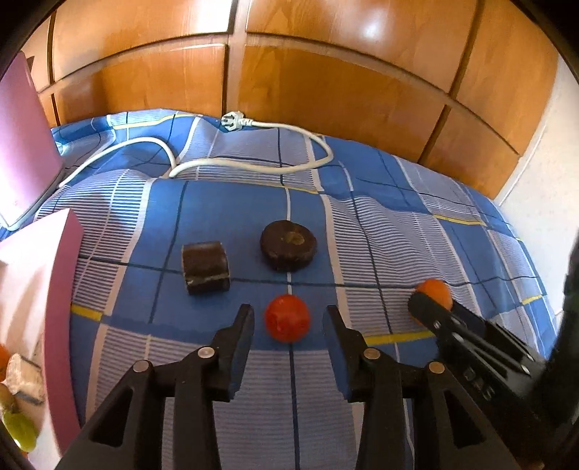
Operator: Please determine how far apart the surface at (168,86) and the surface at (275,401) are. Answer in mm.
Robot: 402 millimeters or so.
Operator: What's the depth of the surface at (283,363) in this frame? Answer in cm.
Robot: Maybe 12.3 centimeters.
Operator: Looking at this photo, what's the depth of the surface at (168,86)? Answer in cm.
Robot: Around 23.2 centimeters.
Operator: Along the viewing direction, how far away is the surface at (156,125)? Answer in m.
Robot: 0.258 meters or so.
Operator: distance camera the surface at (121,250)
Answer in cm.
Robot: Looks like 14.4 centimeters.
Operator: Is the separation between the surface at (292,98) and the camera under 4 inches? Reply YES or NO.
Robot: NO.
